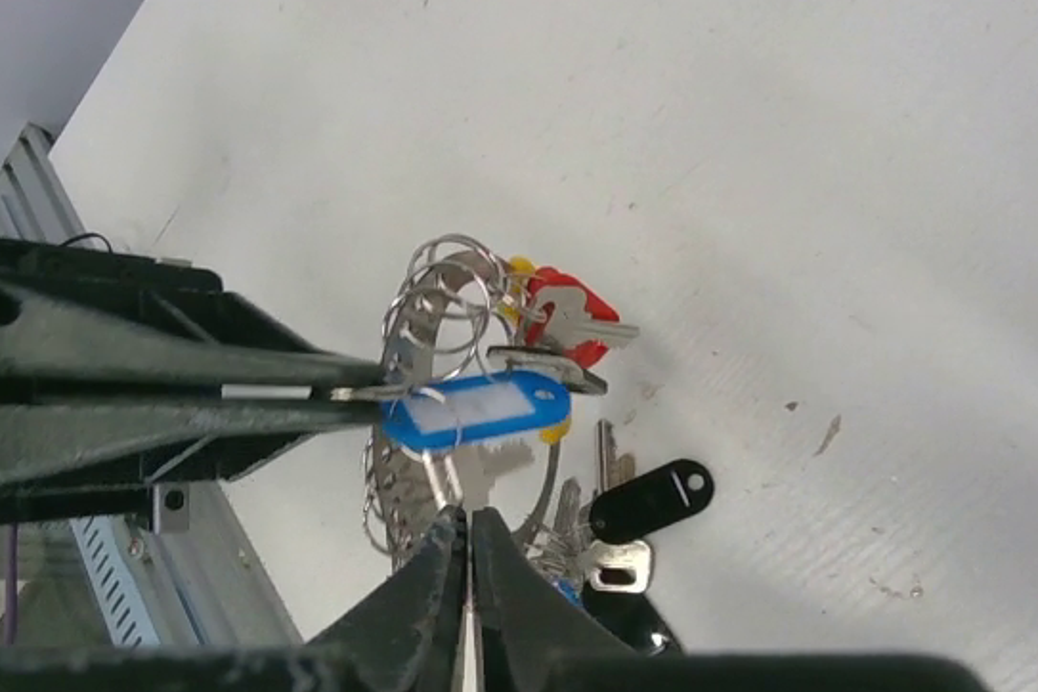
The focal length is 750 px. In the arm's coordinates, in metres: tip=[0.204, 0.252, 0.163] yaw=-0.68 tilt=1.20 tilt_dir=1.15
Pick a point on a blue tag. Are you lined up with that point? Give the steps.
Blue tag: at (476, 410)
Where the gripper would land if it went straight down: (694, 567)
Gap right in the image ≈ -0.007 m
Gap up in the image ≈ 0.028 m
Image right, in the arm's axes = (cos(yaw), sin(yaw)) = (cos(-0.68), sin(-0.68)) = (0.778, -0.629)
Image up, in the arm's axes = (-sin(yaw), cos(yaw)) = (0.629, 0.778)
Move = gap right × image right + gap up × image up = -0.007 × (0.778, -0.629) + 0.028 × (0.629, 0.778) = (0.012, 0.026) m
Goal = tip + move = (0.204, 0.252) + (0.012, 0.026) = (0.216, 0.278) m
Distance to move = √(0.012² + 0.026²) = 0.029 m
Lined up (within 0.02 m)? 0.029 ≥ 0.02, so no
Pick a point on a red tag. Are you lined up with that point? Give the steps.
Red tag: at (585, 352)
Where the gripper would land if it went straight down: (694, 567)
Gap right in the image ≈ 0.001 m
Gap up in the image ≈ 0.055 m
Image right, in the arm's axes = (cos(yaw), sin(yaw)) = (cos(-0.68), sin(-0.68)) = (0.778, -0.629)
Image up, in the arm's axes = (-sin(yaw), cos(yaw)) = (0.629, 0.778)
Move = gap right × image right + gap up × image up = 0.001 × (0.778, -0.629) + 0.055 × (0.629, 0.778) = (0.035, 0.042) m
Goal = tip + move = (0.204, 0.252) + (0.035, 0.042) = (0.239, 0.294) m
Distance to move = √(0.035² + 0.042²) = 0.055 m
Lined up (within 0.02 m)? 0.055 ≥ 0.02, so no
